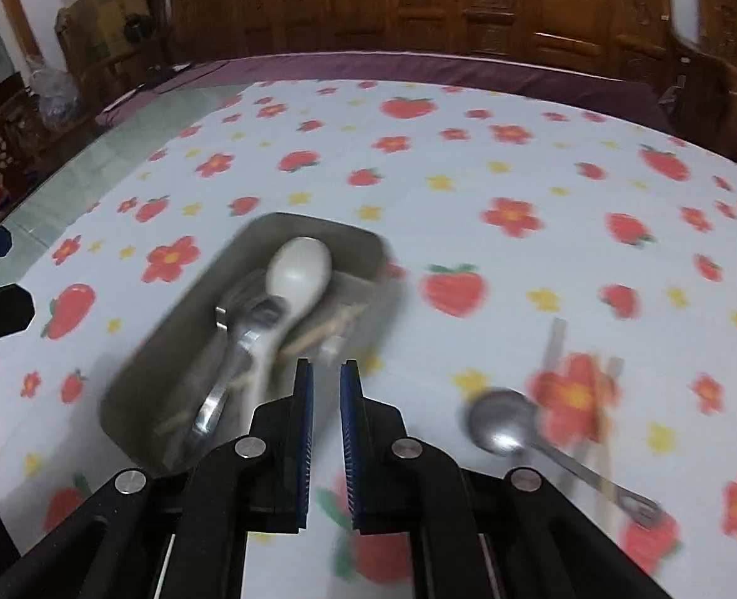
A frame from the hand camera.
Question: Is the spot at pixel <343, 63> at a shallower depth than the spot at pixel <131, 306>?
Answer: no

Question: Is the spot at pixel <443, 10> at a shallower depth than the spot at pixel <554, 445>?
Answer: no

Question: Is the spot at pixel <631, 170> at a shallower depth than the spot at pixel <297, 466>?
Answer: no

Question: Could you estimate how far the spot at pixel <165, 157> is from the camera?
Answer: 0.529 m

Question: Straight-line distance, the spot at pixel <631, 170> to the spot at pixel <443, 10>?
Answer: 0.949 m

Question: In three-dimensional space, how far apart are the spot at pixel <343, 63> and the spot at pixel <297, 466>?
Answer: 1.231 m

